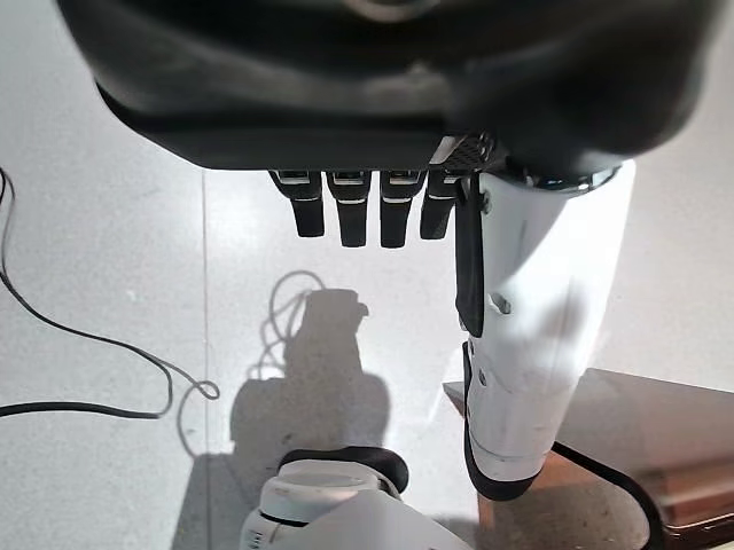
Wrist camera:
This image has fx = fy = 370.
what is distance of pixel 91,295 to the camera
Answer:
The distance between the lens and pixel 91,295 is 55.4 cm.
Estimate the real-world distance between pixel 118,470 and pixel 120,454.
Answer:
The distance separating pixel 118,470 and pixel 120,454 is roughly 2.0 cm.
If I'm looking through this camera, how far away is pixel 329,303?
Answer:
From the viewpoint of this photo, pixel 329,303 is 60.0 cm away.
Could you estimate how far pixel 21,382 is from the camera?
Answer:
Pixel 21,382 appears at a camera distance of 50.8 cm.
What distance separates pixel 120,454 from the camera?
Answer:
Pixel 120,454 is at a depth of 49.9 cm.
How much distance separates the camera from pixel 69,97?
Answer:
Seen from the camera, pixel 69,97 lies at a depth of 64.4 cm.
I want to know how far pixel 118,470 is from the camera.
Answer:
From where the picture was taken, pixel 118,470 is about 49.3 cm away.
